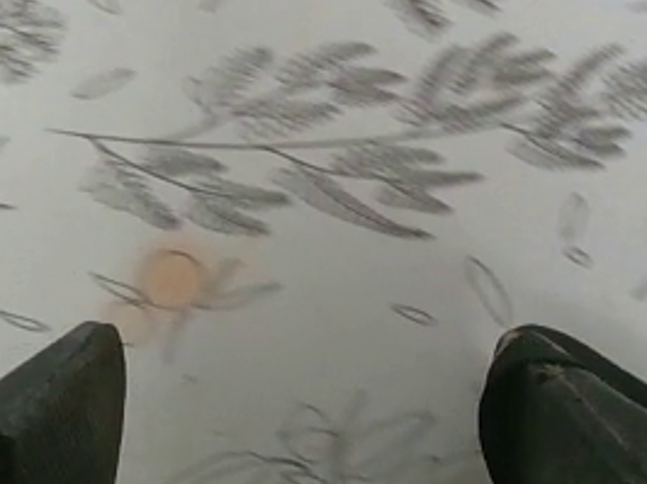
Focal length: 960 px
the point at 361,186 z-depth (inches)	6.7
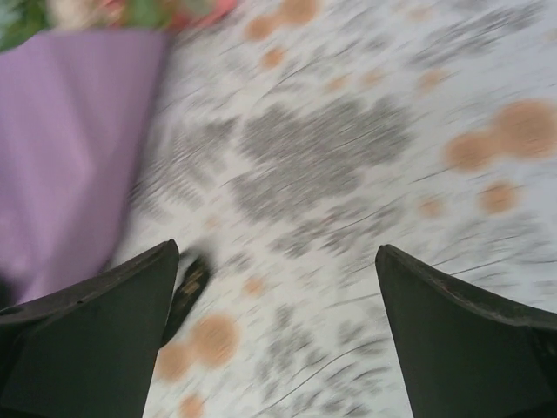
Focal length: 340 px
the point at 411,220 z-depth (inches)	9.9
